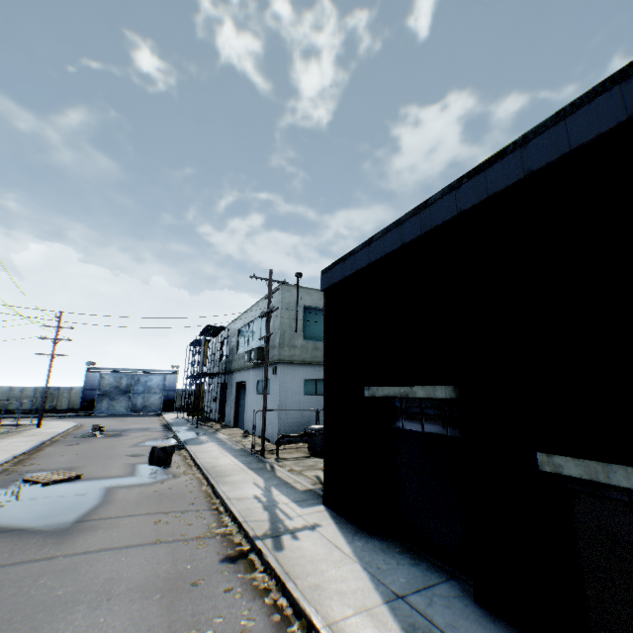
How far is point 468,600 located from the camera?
4.94 metres

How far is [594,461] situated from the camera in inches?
150

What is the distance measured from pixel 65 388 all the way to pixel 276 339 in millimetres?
38305

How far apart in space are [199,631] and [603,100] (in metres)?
8.04

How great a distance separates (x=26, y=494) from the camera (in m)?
10.4

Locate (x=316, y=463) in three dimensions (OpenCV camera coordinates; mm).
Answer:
(-22, 6638, 14305)

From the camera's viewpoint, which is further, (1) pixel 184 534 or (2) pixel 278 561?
(1) pixel 184 534

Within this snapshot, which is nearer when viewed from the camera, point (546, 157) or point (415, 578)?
point (546, 157)

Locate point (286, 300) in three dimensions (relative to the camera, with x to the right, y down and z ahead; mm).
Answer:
(-1958, -1059, 20547)

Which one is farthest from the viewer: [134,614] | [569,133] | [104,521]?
[104,521]

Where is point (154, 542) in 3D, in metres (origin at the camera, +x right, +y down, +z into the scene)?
(-3.66, 5.11, 7.16)

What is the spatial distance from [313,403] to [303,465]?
635 centimetres

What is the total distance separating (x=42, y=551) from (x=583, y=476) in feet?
32.8

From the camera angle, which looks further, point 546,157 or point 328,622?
point 328,622

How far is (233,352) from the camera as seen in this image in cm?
2997

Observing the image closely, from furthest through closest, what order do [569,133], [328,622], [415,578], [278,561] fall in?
1. [278,561]
2. [415,578]
3. [328,622]
4. [569,133]

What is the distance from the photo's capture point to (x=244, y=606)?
5059mm

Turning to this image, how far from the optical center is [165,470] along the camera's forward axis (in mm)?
13617

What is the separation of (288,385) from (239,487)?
9.12 m

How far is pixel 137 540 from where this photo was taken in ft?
23.8

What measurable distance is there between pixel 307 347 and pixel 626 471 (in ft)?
57.4

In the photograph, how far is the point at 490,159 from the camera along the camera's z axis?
18.1 feet

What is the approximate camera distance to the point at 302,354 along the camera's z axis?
799 inches
